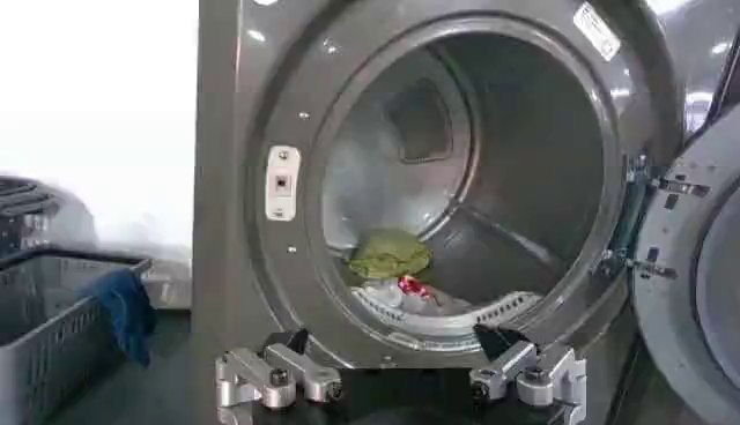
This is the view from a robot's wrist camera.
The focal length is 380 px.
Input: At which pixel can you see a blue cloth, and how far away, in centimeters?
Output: (x=121, y=313), 9.7 cm
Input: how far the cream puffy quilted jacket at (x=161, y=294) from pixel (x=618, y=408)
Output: Not found.
